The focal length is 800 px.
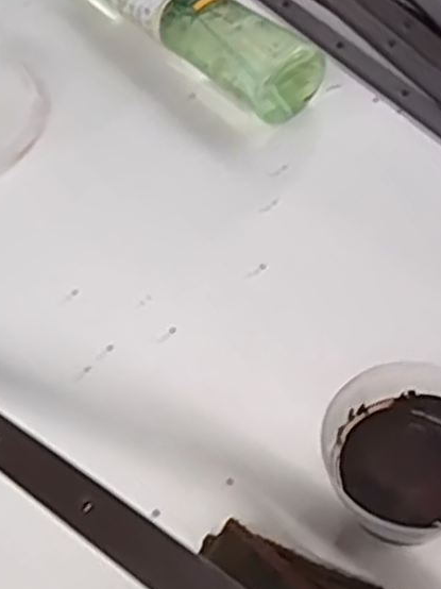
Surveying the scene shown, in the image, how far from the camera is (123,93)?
0.479 m

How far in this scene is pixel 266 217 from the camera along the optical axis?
1.348 ft

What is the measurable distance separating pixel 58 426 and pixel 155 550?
0.137m

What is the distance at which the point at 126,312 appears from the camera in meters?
0.384

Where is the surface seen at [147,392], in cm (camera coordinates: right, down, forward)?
(-3.2, 4.4, 35.7)

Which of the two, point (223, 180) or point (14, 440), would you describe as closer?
point (14, 440)

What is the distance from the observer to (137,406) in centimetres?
35.3

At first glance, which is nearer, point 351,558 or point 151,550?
point 151,550

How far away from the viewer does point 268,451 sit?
0.336 metres

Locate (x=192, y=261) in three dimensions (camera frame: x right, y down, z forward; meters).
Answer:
(-0.013, -0.016, 0.398)

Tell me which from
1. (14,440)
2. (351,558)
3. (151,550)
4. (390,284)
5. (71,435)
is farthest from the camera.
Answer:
(390,284)

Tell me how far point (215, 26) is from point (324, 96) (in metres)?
0.072

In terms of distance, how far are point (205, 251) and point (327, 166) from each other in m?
0.085

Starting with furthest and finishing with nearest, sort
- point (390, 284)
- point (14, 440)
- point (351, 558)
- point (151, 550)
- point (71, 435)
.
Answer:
point (390, 284) > point (71, 435) > point (351, 558) > point (14, 440) > point (151, 550)

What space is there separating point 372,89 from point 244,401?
0.213 meters

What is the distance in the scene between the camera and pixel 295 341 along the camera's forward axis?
0.366 meters

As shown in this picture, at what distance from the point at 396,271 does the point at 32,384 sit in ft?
0.580

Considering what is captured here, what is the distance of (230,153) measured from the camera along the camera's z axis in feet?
1.456

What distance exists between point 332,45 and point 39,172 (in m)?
0.190

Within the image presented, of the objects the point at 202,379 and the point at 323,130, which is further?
the point at 323,130

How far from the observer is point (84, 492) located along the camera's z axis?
0.779 ft

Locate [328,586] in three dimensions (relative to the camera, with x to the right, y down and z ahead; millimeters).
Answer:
(39, 106, 284)

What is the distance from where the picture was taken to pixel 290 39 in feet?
1.446
